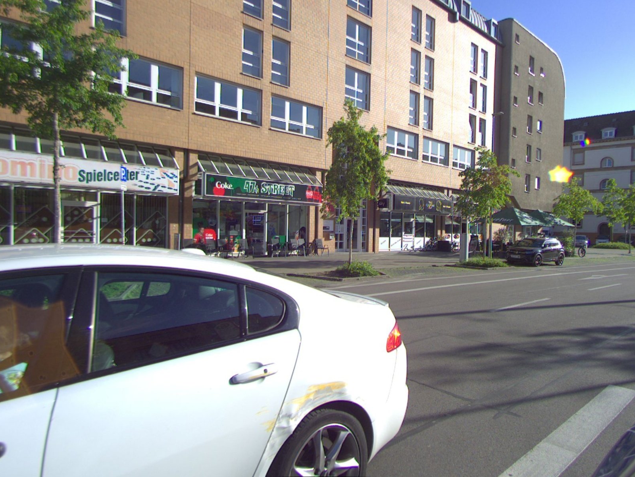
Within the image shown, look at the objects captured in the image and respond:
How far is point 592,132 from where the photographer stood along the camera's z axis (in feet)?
197

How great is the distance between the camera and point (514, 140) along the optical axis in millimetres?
34764

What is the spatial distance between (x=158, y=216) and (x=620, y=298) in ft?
54.1

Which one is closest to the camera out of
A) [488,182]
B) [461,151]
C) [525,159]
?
[488,182]

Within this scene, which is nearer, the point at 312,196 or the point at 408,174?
the point at 312,196

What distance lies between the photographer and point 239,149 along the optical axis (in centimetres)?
1855

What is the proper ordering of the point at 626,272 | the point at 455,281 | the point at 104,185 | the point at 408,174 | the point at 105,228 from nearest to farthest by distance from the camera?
1. the point at 455,281
2. the point at 104,185
3. the point at 105,228
4. the point at 626,272
5. the point at 408,174

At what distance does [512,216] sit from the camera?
2721cm

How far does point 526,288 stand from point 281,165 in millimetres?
13413

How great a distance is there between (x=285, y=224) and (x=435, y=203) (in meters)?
12.0

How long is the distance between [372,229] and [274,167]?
7356mm

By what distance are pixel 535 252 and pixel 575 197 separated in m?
11.3

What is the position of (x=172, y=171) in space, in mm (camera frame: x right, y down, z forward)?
(-5919, -2618, 16078)

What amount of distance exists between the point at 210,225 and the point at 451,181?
18.4m

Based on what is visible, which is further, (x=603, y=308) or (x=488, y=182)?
(x=488, y=182)

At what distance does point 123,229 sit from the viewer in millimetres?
16330

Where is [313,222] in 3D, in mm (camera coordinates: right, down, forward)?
(-245, -870, 22294)

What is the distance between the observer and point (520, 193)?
3591 centimetres

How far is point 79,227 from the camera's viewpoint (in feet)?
50.4

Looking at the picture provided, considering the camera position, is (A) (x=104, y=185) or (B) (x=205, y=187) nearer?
(A) (x=104, y=185)

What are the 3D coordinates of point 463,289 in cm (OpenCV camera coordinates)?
(427, 144, 1143)

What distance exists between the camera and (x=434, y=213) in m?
30.4

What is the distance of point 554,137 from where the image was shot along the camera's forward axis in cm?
4055
